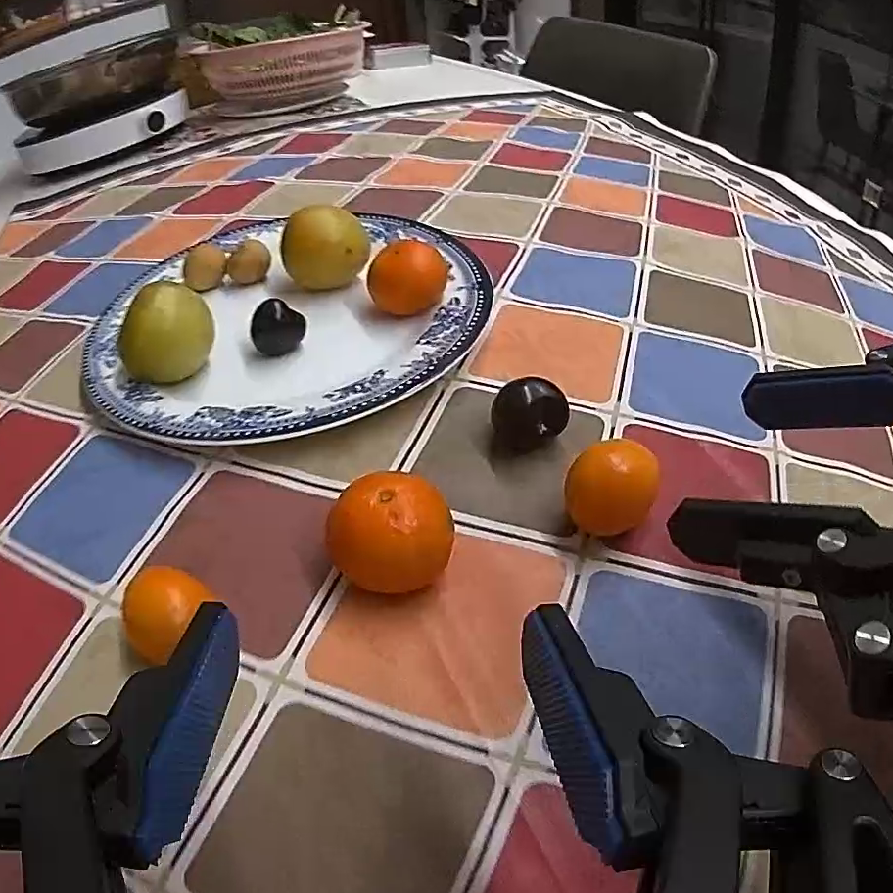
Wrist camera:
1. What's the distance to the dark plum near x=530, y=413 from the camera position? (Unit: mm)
220 millimetres
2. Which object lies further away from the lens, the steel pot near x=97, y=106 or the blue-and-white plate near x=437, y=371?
the steel pot
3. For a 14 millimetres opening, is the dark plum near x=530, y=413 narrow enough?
no
